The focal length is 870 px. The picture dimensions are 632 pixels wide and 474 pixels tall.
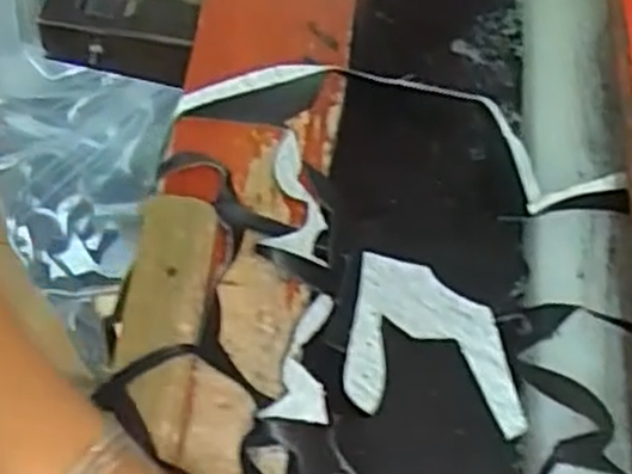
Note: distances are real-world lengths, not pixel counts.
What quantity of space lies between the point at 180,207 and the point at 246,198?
66 mm

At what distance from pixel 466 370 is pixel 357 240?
10.4 centimetres

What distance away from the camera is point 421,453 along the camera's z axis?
496 mm

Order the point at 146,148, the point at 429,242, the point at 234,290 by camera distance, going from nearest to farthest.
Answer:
the point at 234,290 < the point at 429,242 < the point at 146,148

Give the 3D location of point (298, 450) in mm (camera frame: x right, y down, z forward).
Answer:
(-10, 118, 477)

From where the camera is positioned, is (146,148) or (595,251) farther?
(146,148)

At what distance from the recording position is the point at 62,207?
1.101 meters

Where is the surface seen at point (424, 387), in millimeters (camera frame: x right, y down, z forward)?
(64, 89, 521)

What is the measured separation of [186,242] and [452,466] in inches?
7.72

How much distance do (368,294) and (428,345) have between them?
4.7cm

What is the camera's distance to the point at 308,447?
0.479 metres

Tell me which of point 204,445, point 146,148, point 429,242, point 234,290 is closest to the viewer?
point 204,445

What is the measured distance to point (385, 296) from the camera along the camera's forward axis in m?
0.542

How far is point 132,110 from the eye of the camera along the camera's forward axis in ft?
3.101

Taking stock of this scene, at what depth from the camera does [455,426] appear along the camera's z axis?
508mm

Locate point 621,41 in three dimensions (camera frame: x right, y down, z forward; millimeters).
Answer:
(210, -135, 626)

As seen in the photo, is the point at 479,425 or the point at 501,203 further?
the point at 501,203

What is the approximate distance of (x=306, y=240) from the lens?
1.779 feet

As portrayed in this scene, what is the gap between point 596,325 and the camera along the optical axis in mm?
526

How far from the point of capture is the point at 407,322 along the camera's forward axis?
537 mm

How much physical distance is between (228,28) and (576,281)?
30.3 cm

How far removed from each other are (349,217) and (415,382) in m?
0.113

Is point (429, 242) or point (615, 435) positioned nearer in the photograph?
point (615, 435)
